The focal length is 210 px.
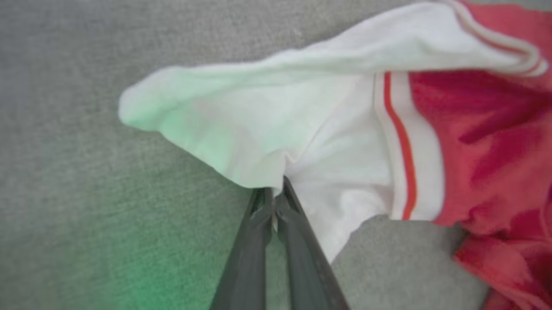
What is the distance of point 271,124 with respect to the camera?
3.67 inches

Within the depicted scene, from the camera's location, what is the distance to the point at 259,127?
3.62 inches

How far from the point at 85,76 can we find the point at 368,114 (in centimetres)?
12.5

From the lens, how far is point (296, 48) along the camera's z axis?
0.093 m

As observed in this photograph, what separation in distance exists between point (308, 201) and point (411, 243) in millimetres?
57

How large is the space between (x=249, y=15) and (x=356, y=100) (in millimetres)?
62

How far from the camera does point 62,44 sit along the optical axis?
0.272 feet

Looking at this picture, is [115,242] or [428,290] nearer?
[115,242]

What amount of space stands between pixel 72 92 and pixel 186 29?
53 millimetres

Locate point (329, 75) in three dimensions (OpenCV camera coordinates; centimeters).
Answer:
(2.6, -3.5, 9.9)

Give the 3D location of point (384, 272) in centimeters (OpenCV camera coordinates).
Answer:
(5.2, 5.9, 9.9)

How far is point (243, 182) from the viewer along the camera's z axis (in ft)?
0.284

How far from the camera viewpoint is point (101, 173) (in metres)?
0.083

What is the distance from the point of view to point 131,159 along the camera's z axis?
0.084 m

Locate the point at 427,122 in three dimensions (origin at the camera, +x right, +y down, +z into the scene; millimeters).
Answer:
(74, -13, 102)

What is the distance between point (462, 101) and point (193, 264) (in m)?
0.148

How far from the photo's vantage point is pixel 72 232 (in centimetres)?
8.2

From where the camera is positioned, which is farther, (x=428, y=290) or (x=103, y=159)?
(x=428, y=290)

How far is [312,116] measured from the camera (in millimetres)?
97

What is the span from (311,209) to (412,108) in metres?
0.072
